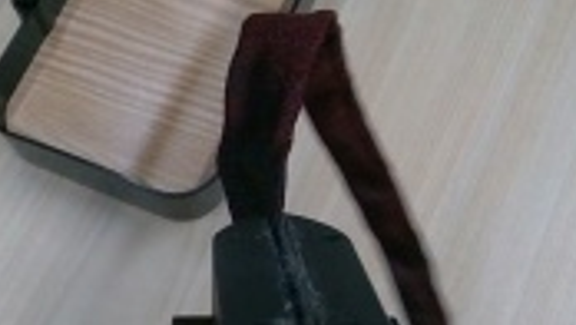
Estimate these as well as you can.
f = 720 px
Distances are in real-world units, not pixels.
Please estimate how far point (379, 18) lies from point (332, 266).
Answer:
23.2 cm
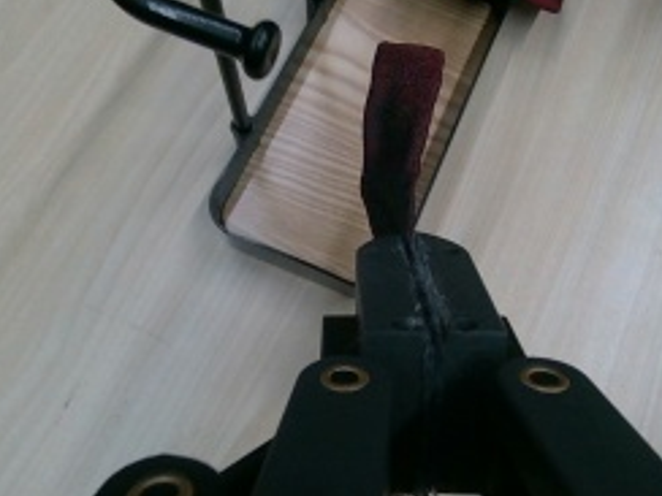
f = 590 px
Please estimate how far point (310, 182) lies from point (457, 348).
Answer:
23.7 cm
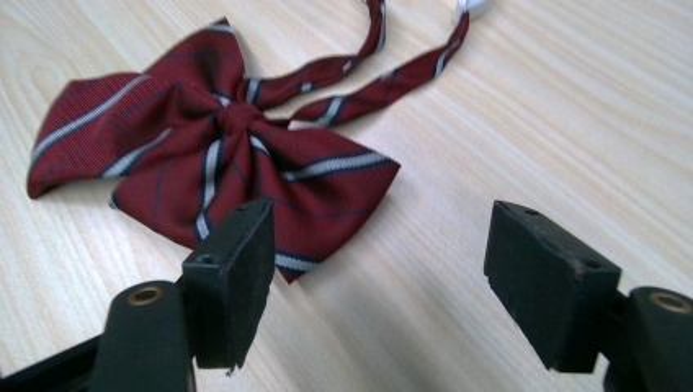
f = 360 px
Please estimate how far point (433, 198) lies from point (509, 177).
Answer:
3.3 cm
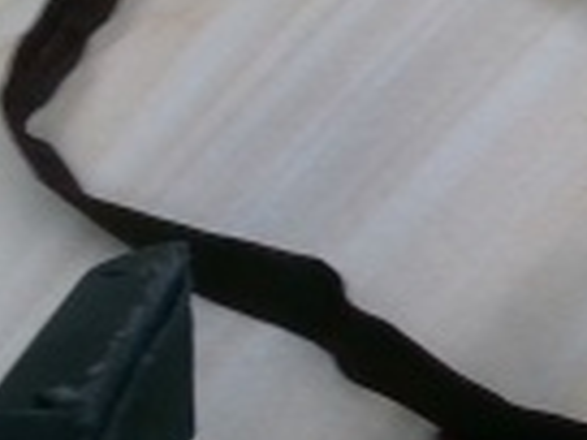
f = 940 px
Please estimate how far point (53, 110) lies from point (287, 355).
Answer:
6.2 cm
